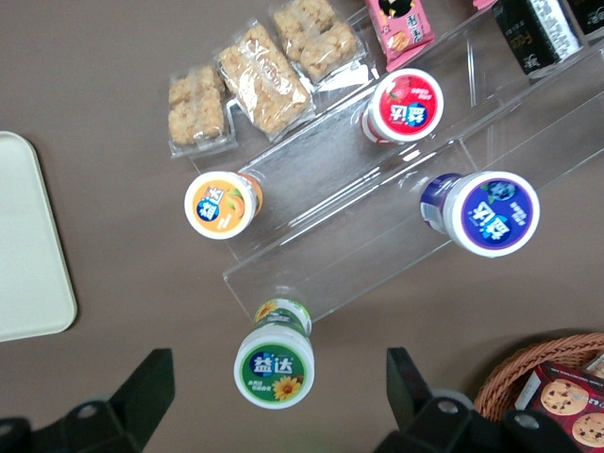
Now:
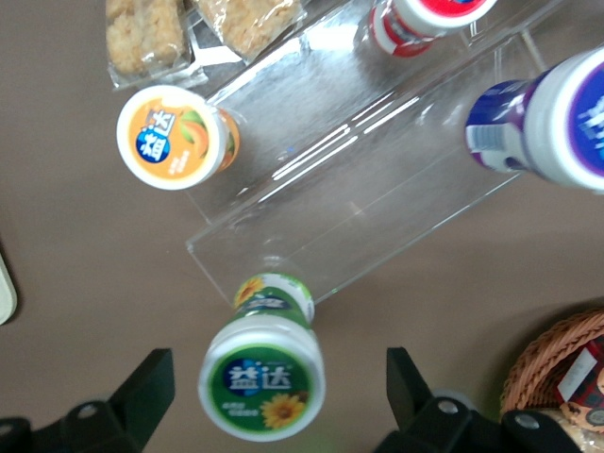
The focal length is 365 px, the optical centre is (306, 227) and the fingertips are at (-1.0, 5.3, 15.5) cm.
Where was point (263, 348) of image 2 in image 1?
[275, 345]
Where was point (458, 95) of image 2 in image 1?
[416, 179]
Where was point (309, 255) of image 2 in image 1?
[309, 286]
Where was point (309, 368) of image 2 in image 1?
[304, 360]
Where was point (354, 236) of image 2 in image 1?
[343, 273]
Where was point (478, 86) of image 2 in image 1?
[431, 174]
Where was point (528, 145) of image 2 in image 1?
[445, 225]
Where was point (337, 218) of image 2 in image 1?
[331, 261]
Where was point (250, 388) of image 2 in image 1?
[266, 371]
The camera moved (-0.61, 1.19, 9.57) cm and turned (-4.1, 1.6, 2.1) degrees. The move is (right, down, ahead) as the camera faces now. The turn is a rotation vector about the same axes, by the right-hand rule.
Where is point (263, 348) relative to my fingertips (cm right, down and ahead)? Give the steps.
In image 1: (275, 345)
Lens distortion: small
With the camera's turn undone = (275, 345) rotated by (4.1, -1.6, -2.1) degrees = (269, 318)
Disparity in y = 318 - 348 = -30 px
Pixels from centre = 318 - 227 = 91 px
Depth = (focal length * move down - pixels from centre * move ahead) / disparity = (365 * 1.19 - 91 * 9.57) / (-30) = (434.35 - 870.87) / (-30) = -436.52 / (-30) = 14.6 cm
Right of the camera = (x - centre x) * depth / focal length = (263 - 306) * 14.6 / 365 = -1.7 cm
Down from the camera = (y - centre y) * depth / focal length = (348 - 227) * 14.6 / 365 = 4.8 cm
From the fingertips = (right, down, depth) - fingertips = (-1.7, 4.8, 14.6) - (-1.0, 5.3, 15.5) = (-0.7, -0.5, -0.9) cm
Is that point where the fingertips would close? yes
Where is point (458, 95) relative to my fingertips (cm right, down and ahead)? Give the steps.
In image 1: (416, 179)
Lens distortion: small
With the camera's turn undone = (416, 179) rotated by (4.1, -1.6, -2.1) degrees = (404, 149)
Disparity in x = 404 - 458 = -54 px
Pixels from centre = 404 - 306 = 98 px
Depth = (focal length * move right - pixels from centre * move ahead) / disparity = (365 * (-0.61) - 98 * 9.57) / (-54) = (-222.65 - 937.86) / (-54) = -1160.51 / (-54) = 21.5 cm
Right of the camera = (x - centre x) * depth / focal length = (458 - 306) * 21.5 / 365 = 9.0 cm
Down from the camera = (y - centre y) * depth / focal length = (95 - 227) * 21.5 / 365 = -7.8 cm
From the fingertips = (right, down, depth) - fingertips = (9.0, -7.8, 21.5) - (-1.0, 5.3, 15.5) = (10.0, -13.1, 6.0) cm
Is that point where the fingertips would close? no
